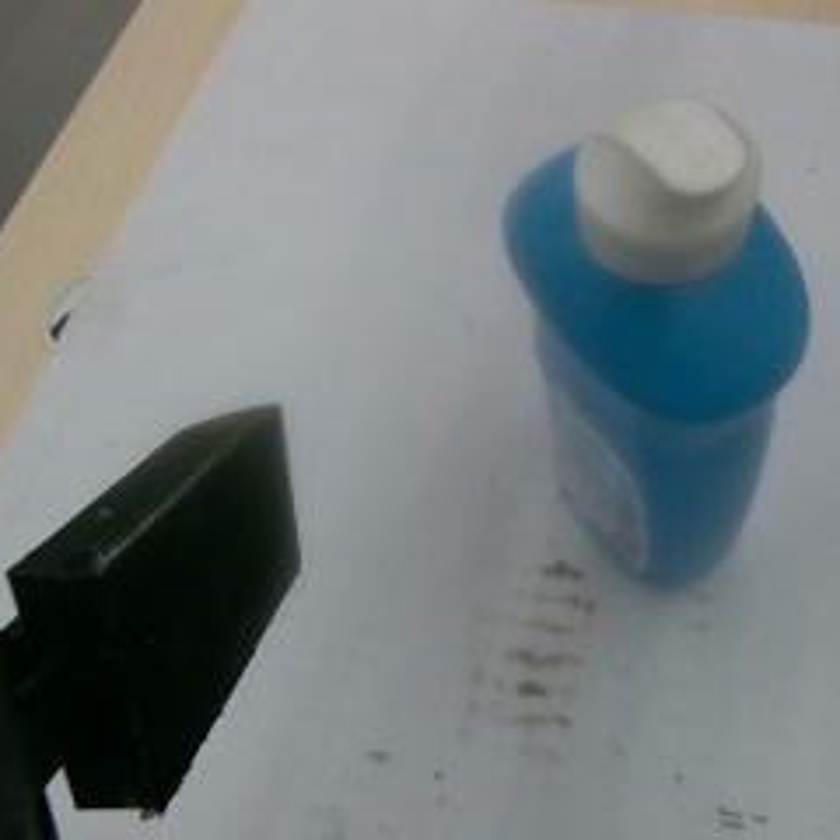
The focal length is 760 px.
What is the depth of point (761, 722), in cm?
26.8
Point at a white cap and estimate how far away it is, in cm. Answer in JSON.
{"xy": [670, 169], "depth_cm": 12.2}
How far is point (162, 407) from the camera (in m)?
0.346
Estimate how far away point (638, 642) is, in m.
0.283
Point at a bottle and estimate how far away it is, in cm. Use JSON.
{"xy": [649, 250], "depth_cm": 13.0}
